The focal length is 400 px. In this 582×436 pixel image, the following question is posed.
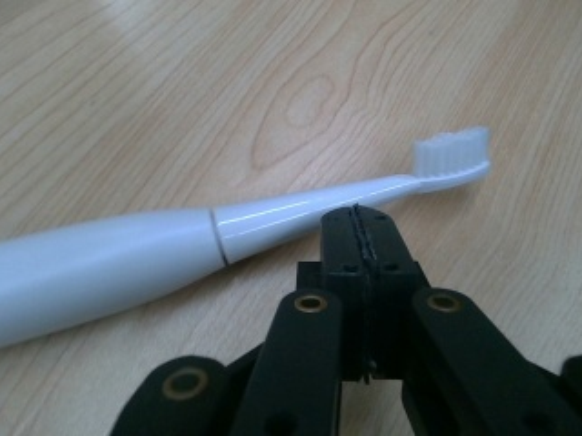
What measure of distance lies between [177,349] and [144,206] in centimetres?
4.3

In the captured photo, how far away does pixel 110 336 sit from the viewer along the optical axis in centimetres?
10.7

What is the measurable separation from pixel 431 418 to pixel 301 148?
8.8cm

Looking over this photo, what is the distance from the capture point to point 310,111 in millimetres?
135

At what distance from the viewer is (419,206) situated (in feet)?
0.402

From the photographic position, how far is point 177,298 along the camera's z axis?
111 mm

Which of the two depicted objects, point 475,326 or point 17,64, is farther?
point 17,64

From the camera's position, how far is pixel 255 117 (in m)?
0.133

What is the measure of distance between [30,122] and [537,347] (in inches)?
6.65

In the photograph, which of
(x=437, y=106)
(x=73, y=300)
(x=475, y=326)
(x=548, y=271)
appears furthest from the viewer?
(x=437, y=106)

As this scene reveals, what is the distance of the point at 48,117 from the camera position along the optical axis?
0.430 ft

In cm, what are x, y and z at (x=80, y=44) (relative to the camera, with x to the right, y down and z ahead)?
(-7.4, -6.1, 14.2)

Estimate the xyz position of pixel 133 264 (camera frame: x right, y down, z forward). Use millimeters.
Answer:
(-38, 11, 98)

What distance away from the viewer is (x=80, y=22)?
0.146 metres

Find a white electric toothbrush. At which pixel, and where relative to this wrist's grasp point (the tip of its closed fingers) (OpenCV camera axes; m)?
[106,260], offset (-0.060, 0.003, -0.016)

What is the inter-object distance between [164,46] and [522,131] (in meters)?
0.131

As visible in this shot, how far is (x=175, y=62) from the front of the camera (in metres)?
0.141

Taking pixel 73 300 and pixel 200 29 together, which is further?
pixel 200 29
